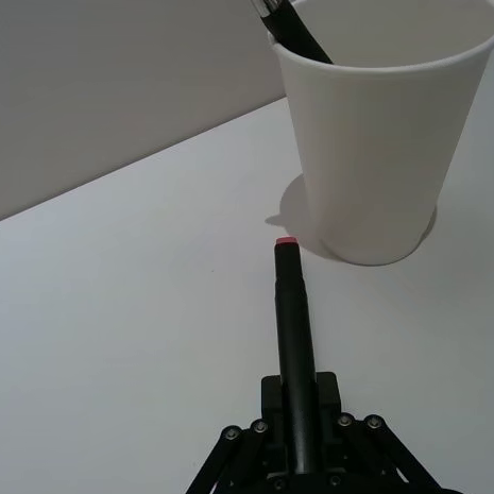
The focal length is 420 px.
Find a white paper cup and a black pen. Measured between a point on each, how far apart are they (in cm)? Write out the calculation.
White paper cup: at (389, 126), depth ≈ 15.2 cm
Black pen: at (292, 28), depth ≈ 14.4 cm
Difference across the image ≈ 4.8 cm
Depth difference = 15.2 − 14.4 = 0.8 cm
Total distance = √(difference across the image² + depth difference²) = √(4.8² + 0.8²) = 4.9 cm
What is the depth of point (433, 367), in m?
0.19
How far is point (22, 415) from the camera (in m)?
0.19
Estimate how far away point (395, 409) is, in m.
0.17
